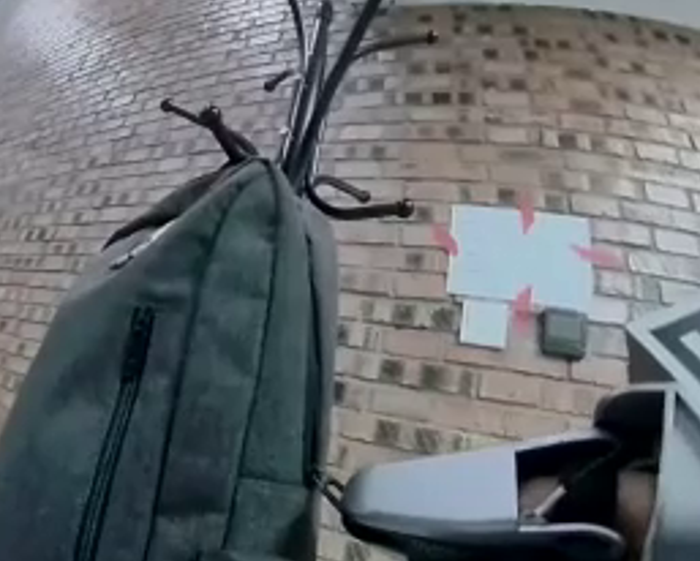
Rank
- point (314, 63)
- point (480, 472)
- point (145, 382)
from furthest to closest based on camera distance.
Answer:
1. point (314, 63)
2. point (145, 382)
3. point (480, 472)

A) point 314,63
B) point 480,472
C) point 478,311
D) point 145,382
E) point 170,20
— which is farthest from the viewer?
point 170,20

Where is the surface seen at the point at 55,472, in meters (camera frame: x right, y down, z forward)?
(-0.150, 0.100, 0.161)

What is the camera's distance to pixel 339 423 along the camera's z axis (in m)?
0.783

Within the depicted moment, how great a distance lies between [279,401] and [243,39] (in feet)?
4.965

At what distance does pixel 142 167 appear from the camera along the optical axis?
1175 mm

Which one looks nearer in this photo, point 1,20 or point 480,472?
point 480,472

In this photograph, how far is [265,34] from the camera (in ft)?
4.420

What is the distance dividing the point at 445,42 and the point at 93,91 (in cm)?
130.0

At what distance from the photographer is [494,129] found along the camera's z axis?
3.400 feet

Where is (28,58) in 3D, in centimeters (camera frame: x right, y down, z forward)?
(-163.7, -137.2, 175.6)

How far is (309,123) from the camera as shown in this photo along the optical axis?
0.468 m

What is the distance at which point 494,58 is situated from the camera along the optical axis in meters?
1.138

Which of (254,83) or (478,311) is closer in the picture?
(478,311)

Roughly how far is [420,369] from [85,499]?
71.7 centimetres

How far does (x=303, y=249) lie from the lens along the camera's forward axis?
24.3cm

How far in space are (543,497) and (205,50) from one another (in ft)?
5.380

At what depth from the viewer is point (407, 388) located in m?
0.803

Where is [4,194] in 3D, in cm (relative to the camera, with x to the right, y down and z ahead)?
(-134.5, -42.8, 128.5)

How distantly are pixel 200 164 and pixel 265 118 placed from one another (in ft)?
0.750

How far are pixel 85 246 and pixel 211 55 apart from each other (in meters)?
0.812

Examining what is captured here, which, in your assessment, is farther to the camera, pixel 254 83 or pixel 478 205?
pixel 254 83

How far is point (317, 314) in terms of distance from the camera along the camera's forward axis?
23.4 cm
